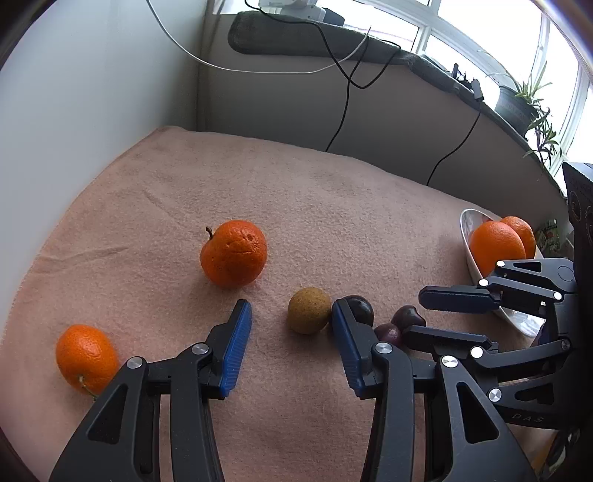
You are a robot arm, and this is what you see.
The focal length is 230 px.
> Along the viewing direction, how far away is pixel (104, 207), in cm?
Looks like 14.8 cm.
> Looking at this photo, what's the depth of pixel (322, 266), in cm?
Its depth is about 16.2 cm.
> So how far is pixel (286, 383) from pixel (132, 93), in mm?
Around 312 mm, point to point.
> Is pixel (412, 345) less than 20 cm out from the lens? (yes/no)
Yes.
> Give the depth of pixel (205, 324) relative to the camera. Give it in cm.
Depth: 11.7 cm.
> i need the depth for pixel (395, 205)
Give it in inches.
The depth is 9.1 in.
